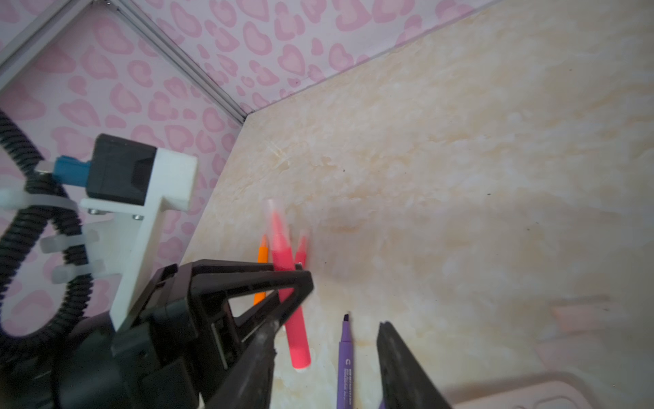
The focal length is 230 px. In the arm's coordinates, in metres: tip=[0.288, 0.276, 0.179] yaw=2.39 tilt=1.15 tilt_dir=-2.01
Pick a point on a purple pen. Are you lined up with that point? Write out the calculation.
Purple pen: pixel (346, 348)
Going straight down, the gripper lands at: (427, 353)
Offset right in the image ≈ -0.080 m
Offset up in the image ≈ 0.006 m
Image right, in the arm's axes = (cos(yaw), sin(yaw)) = (cos(2.39), sin(2.39)) = (-0.731, 0.683)
Image up, in the arm's axes = (-sin(yaw), cos(yaw)) = (-0.683, -0.731)
Move = offset right * image right + offset up * image up = -0.080 * (-0.731, 0.683) + 0.006 * (-0.683, -0.731) = (0.054, -0.059) m
New position = tip + move = (0.288, 0.276) + (0.054, -0.059) = (0.342, 0.217) m
Distance to move = sqrt(0.054^2 + (-0.059)^2) = 0.080 m
Lined up (within 0.02 m)? 0.080 >= 0.02, so no
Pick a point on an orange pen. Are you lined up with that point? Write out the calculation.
Orange pen: pixel (262, 252)
Going straight down, the gripper lands at: (427, 353)
Offset right in the image ≈ -0.232 m
Offset up in the image ≈ 0.144 m
Image right, in the arm's axes = (cos(yaw), sin(yaw)) = (cos(2.39), sin(2.39)) = (-0.731, 0.683)
Image up, in the arm's axes = (-sin(yaw), cos(yaw)) = (-0.683, -0.731)
Move = offset right * image right + offset up * image up = -0.232 * (-0.731, 0.683) + 0.144 * (-0.683, -0.731) = (0.071, -0.264) m
New position = tip + move = (0.288, 0.276) + (0.071, -0.264) = (0.359, 0.012) m
Distance to move = sqrt(0.071^2 + (-0.264)^2) = 0.273 m
Lined up (within 0.02 m)? 0.273 >= 0.02, so no
